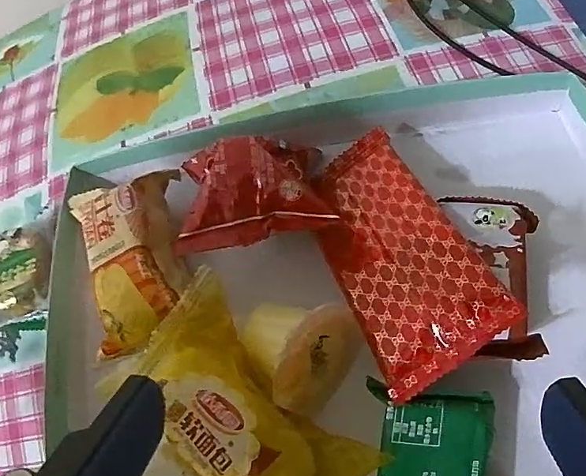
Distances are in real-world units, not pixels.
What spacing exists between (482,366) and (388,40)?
0.208m

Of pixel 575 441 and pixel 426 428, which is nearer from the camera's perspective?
pixel 575 441

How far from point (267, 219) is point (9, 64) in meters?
0.340

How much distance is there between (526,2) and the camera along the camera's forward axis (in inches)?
11.27

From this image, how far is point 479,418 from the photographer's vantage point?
165 mm

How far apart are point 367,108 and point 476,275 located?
0.367 ft

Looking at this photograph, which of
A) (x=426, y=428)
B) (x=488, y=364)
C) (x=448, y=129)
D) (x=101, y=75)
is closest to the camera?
(x=426, y=428)

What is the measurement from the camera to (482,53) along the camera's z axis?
27.4 cm

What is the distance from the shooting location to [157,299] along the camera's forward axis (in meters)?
0.205

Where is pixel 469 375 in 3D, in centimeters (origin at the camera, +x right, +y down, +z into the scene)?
(7.5, 6.0, 19.5)

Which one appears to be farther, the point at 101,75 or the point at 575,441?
the point at 101,75

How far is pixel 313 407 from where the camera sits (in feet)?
0.638

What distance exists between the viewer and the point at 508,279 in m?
0.185

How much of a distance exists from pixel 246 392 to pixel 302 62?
21.0cm

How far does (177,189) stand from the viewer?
265 mm

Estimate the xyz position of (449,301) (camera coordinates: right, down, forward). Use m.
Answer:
(0.059, 0.025, 0.178)

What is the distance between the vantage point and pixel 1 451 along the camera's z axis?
225mm
